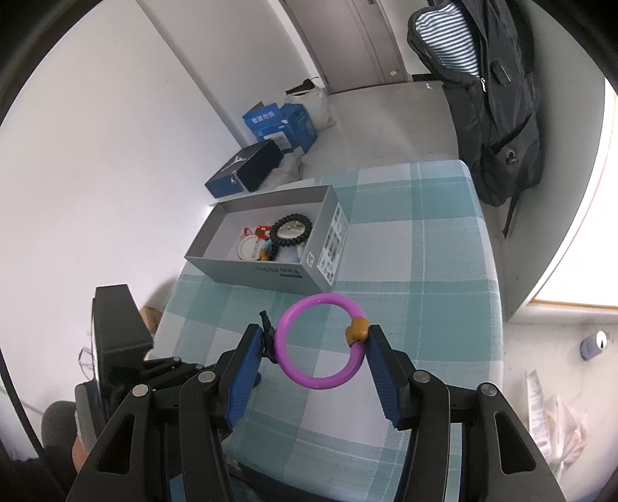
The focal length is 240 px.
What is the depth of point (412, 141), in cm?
102.9
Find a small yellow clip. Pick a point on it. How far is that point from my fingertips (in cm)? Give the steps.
Where the fingertips would meet: at (317, 333), depth ~ 12.9 cm
Small yellow clip: at (357, 331), depth ~ 11.0 cm
Forward = object depth - fingertip depth = 11.0 - 12.9 = -1.9 cm
Right of the fingertips ~ 1.9 cm
Down from the fingertips ~ -0.6 cm
Total distance = sqrt(forward**2 + right**2 + down**2) = sqrt((-1.9)**2 + 1.9**2 + (-0.6)**2) = 2.8 cm
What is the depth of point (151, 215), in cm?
85.1
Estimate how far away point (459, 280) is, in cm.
18.5
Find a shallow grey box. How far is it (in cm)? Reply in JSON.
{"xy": [213, 251], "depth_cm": 31.5}
